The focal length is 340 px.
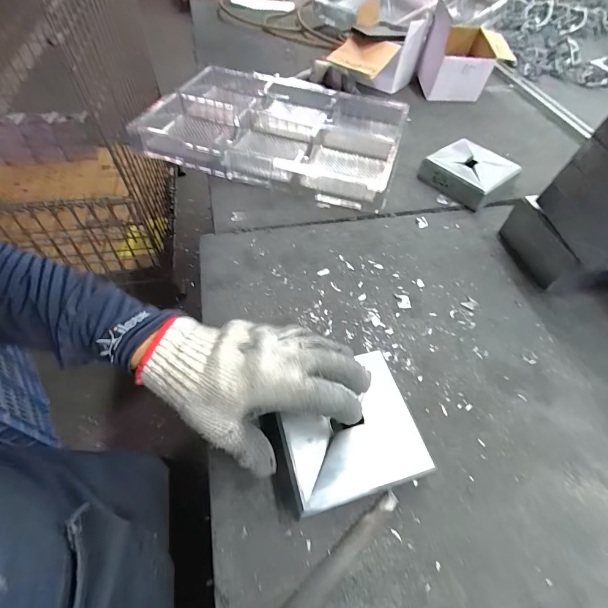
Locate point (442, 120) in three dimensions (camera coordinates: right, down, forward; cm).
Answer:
(32.0, -42.3, 79.4)

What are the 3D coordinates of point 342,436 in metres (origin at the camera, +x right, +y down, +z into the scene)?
(0.036, 0.122, 0.315)

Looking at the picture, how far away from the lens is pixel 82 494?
353 millimetres

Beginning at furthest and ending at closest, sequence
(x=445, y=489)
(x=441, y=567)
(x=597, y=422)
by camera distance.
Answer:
(x=597, y=422), (x=445, y=489), (x=441, y=567)

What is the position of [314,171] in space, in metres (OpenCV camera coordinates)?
(0.017, -0.217, 0.570)

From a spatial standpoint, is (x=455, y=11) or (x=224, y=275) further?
(x=455, y=11)

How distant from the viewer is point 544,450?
351 millimetres

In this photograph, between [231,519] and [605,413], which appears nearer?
[231,519]

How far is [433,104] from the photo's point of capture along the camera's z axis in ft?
2.763

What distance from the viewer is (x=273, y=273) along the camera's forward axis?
487 mm

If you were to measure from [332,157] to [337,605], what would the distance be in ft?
2.187

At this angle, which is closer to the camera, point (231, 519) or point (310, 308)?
point (231, 519)

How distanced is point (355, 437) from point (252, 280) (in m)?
0.251

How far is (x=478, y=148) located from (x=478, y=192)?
0.136m

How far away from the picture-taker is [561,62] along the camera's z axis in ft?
3.158

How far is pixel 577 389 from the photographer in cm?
39.6

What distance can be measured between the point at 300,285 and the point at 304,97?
497mm

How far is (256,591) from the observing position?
0.276 meters

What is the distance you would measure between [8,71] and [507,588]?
7.726 ft

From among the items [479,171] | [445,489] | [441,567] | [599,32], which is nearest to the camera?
[441,567]

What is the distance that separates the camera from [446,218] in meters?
0.579

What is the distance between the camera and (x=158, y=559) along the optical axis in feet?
1.151

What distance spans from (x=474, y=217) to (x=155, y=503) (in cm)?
61.7
